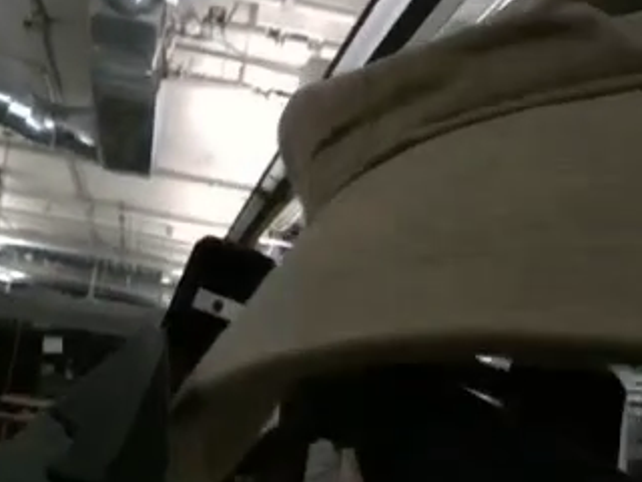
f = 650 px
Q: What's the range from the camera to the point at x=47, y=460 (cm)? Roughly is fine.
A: 6 centimetres from the camera.
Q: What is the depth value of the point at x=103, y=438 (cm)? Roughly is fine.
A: Close to 7 centimetres.
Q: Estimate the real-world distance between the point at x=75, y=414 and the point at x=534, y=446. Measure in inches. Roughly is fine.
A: I'd say 2 inches.
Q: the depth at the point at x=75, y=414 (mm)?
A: Roughly 70 millimetres.
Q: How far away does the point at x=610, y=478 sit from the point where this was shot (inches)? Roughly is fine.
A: Its depth is about 3 inches.
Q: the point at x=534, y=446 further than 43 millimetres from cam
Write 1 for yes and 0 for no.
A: 1
